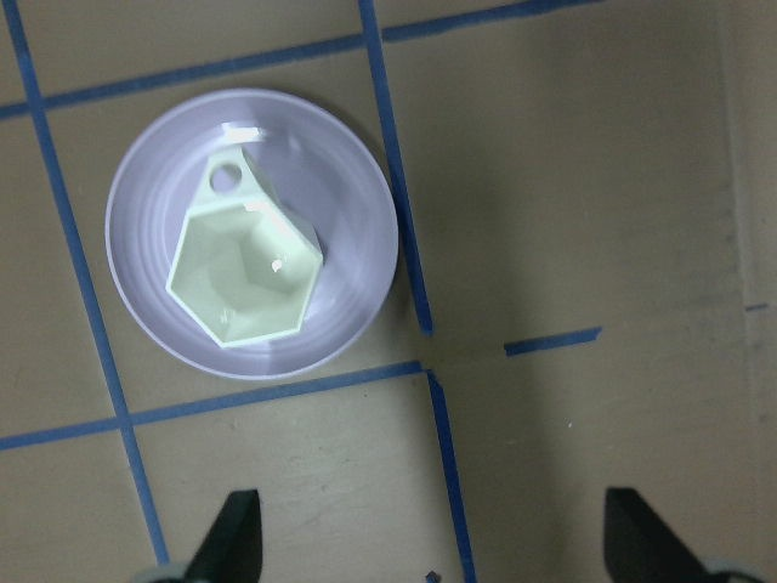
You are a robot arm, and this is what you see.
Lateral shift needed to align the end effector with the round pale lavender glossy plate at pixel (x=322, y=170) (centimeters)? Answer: left by 6.1 cm
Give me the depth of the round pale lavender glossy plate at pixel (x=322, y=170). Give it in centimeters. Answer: 39.5 cm
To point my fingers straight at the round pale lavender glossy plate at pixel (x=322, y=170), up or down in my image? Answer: up
